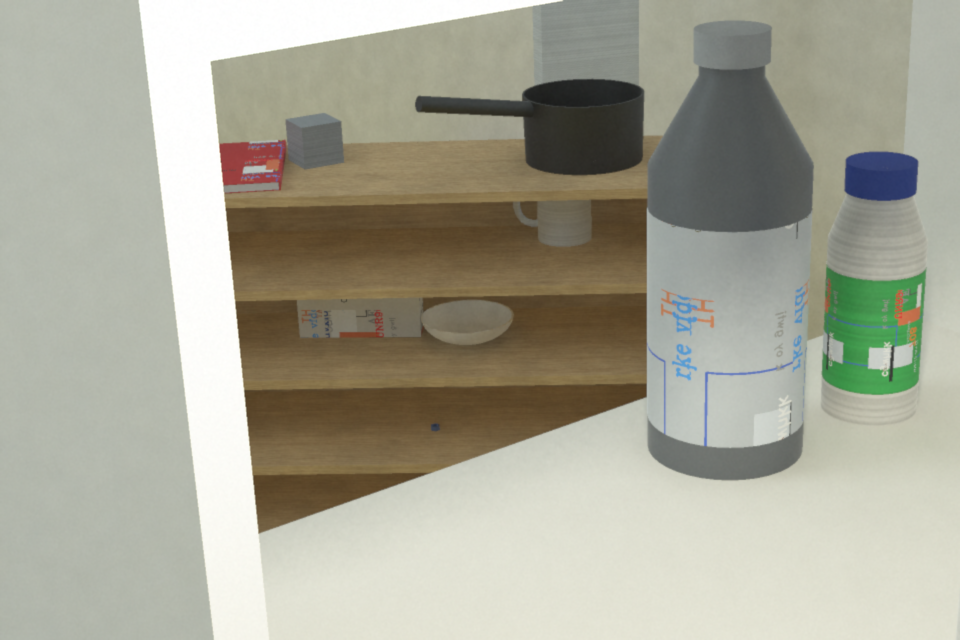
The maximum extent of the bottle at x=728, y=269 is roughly 185 mm.
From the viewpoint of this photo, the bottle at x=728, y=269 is 616 mm away.
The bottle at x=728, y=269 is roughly 64 mm across.
